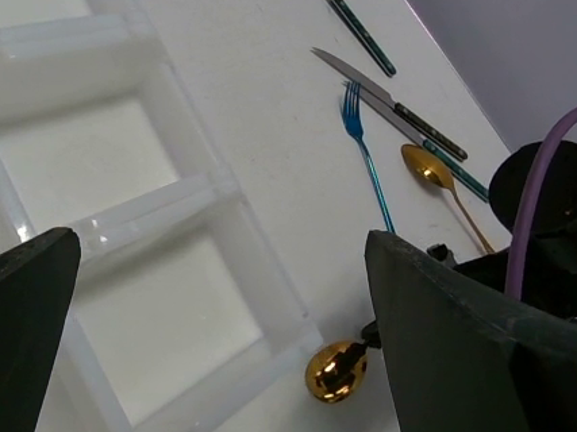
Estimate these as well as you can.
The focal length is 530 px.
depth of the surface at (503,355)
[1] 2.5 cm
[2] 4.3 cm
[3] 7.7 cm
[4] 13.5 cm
[3] 7.7 cm
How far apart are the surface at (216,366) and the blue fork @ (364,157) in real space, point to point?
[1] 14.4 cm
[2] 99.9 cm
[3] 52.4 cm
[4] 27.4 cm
[4] 27.4 cm
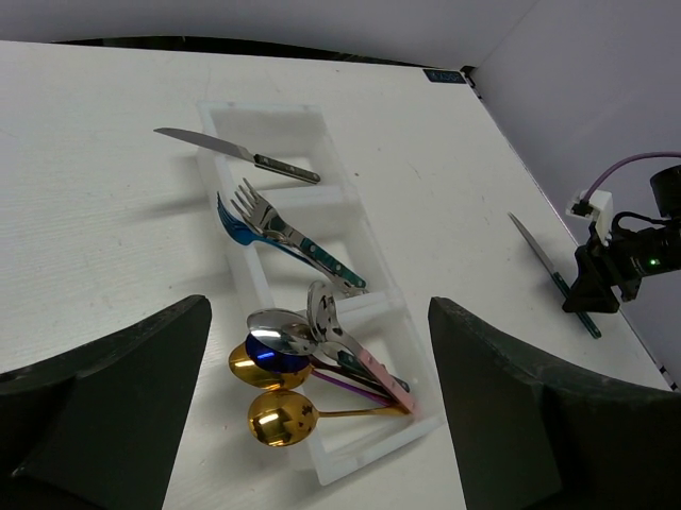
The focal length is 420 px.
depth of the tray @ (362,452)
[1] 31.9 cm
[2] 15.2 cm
[1] 31.9 cm
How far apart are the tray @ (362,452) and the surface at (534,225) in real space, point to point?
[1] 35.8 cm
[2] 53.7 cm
[2] 53.7 cm
